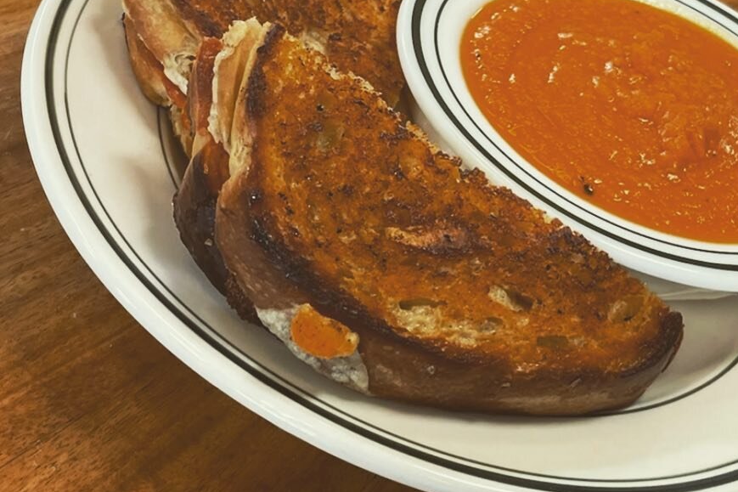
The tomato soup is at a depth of 46.4 cm.
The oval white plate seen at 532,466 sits 37.1 cm from the camera.
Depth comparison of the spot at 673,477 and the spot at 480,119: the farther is the spot at 480,119.
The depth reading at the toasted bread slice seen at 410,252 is 39.7 cm.
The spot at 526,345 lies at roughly 39.6 cm from the camera.
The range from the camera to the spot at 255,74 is 39.7 cm.
